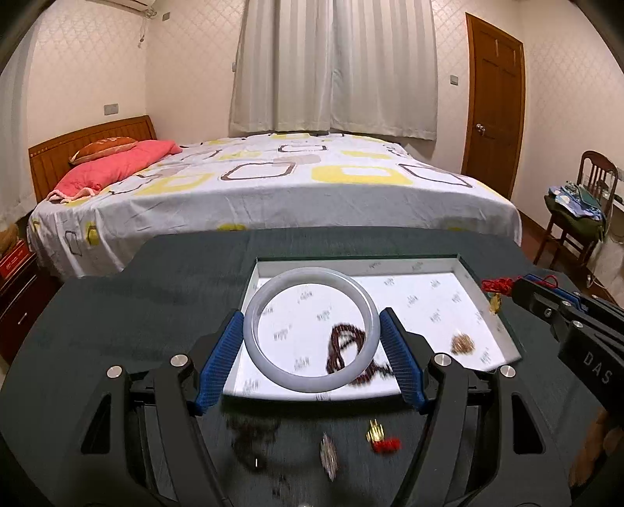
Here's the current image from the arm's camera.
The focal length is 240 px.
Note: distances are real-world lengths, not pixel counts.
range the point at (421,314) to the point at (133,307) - 16.4 in
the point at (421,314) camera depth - 11.4 in
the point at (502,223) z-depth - 21.4 in
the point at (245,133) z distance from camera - 67.5 in
